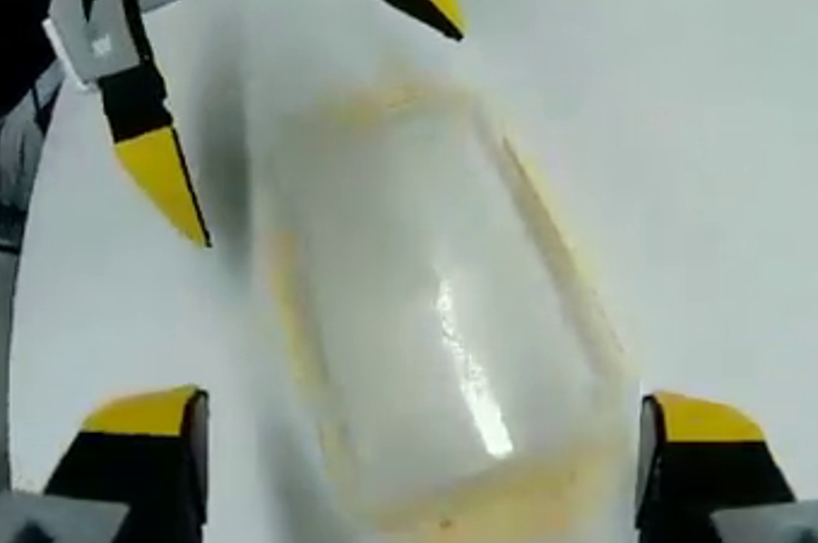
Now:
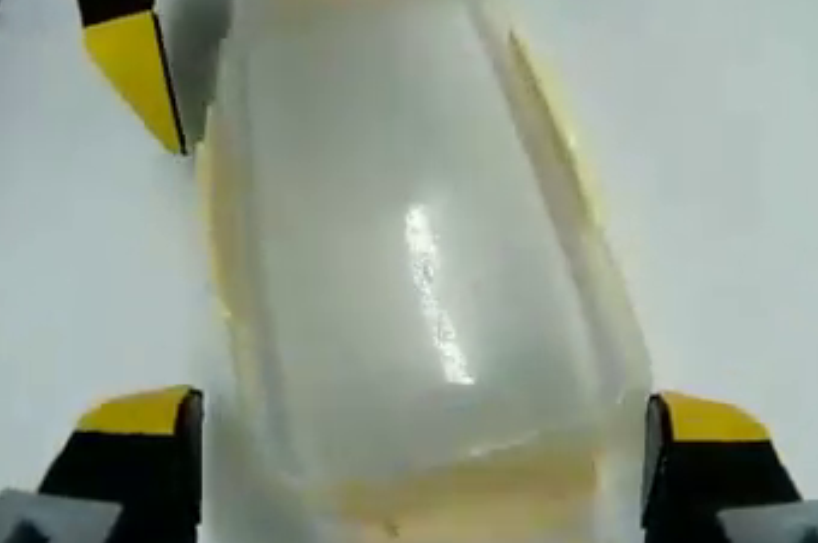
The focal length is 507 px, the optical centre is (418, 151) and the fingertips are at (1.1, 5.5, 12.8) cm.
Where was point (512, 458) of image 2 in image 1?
[530, 472]
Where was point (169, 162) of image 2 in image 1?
[204, 254]
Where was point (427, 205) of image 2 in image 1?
[445, 282]
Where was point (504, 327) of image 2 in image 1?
[515, 372]
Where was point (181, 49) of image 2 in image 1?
[204, 160]
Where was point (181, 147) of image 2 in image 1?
[206, 241]
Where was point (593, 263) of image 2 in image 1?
[585, 315]
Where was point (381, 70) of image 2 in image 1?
[396, 173]
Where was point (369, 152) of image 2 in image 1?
[395, 243]
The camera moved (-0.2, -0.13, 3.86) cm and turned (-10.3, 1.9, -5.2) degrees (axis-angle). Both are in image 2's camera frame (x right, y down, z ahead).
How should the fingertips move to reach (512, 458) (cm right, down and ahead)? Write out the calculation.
Same point in image 1: (530, 472)
Lens distortion: too large to triangulate
Estimated depth ~ 11.5 cm
Right of the camera ~ 2.5 cm
Down from the camera ~ 8.1 cm
From the fingertips = (right, down, depth) - fingertips = (2.5, 8.1, 11.5) - (1.1, 5.5, 12.8) = (1.4, 2.6, -1.3) cm
Is that point where the fingertips would close? no
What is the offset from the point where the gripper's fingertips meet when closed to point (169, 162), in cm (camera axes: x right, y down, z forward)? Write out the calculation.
Same point in image 1: (204, 254)
Lens distortion: too large to triangulate
Estimated depth ~ 16.8 cm
Right of the camera ~ -9.0 cm
Down from the camera ~ 0.4 cm
From the fingertips = (right, down, depth) - fingertips = (-9.0, 0.4, 16.8) - (1.1, 5.5, 12.8) = (-10.1, -5.1, 4.0) cm
Is that point where the fingertips would close? no
